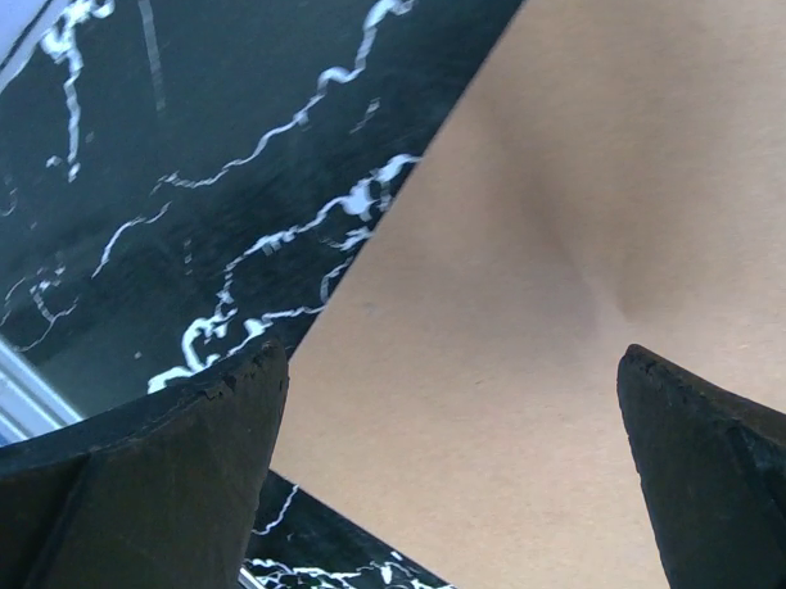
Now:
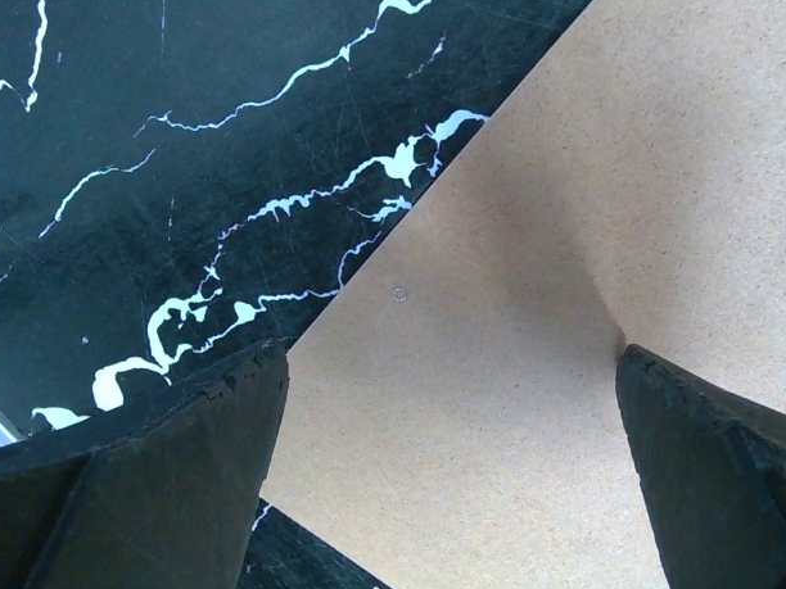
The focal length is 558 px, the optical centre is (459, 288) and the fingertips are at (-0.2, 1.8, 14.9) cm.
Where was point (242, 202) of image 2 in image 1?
[239, 240]
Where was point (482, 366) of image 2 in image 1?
[446, 366]
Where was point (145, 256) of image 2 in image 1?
[173, 287]
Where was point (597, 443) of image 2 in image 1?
[555, 430]
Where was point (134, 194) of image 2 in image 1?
[157, 239]
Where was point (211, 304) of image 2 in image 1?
[228, 323]
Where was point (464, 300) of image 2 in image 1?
[423, 312]
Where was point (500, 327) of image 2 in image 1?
[456, 334]
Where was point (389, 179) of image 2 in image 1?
[349, 215]
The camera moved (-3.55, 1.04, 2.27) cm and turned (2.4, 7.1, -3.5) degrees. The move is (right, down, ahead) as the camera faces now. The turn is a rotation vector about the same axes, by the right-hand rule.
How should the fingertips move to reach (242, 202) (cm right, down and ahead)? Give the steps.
In image 1: (239, 240)
Lens distortion: small
With the camera's turn undone = (239, 240) rotated by (-2.4, -7.1, 3.5) degrees = (158, 245)
Parallax in x = 158 - 242 = -84 px
Pixels from centre = 158 - 459 = -301 px
Depth = (focal length * move right - pixels from centre * move ahead) / parallax = (558 * (-3.55) - (-301) * 2.27) / (-84) = (-1980.9 - (-683.27)) / (-84) = -1297.63 / (-84) = 15.4 cm
Right of the camera = (x - centre x) * depth / focal length = (242 - 459) * 15.4 / 558 = -6.0 cm
Down from the camera = (y - centre y) * depth / focal length = (202 - 288) * 15.4 / 558 = -2.4 cm
From the fingertips = (right, down, depth) - fingertips = (-6.0, -2.4, 15.4) - (-0.2, 1.8, 14.9) = (-5.8, -4.2, 0.5) cm
Would the fingertips close on that exact spot? no
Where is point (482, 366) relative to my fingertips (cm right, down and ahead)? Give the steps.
In image 1: (446, 366)
Lens distortion: small
With the camera's turn undone = (446, 366) rotated by (-2.4, -7.1, 3.5) degrees = (370, 388)
Parallax in x = 370 - 482 = -112 px
Pixels from centre = 370 - 459 = -89 px
Depth = (focal length * move right - pixels from centre * move ahead) / parallax = (558 * (-3.55) - (-89) * 2.27) / (-112) = (-1980.9 - (-202.03)) / (-112) = -1778.87 / (-112) = 15.9 cm
Right of the camera = (x - centre x) * depth / focal length = (482 - 459) * 15.9 / 558 = 0.7 cm
Down from the camera = (y - centre y) * depth / focal length = (366 - 288) * 15.9 / 558 = 2.2 cm
From the fingertips = (right, down, depth) - fingertips = (0.7, 2.2, 15.9) - (-0.2, 1.8, 14.9) = (0.9, 0.4, 1.0) cm
Would the fingertips close on that exact spot? maybe
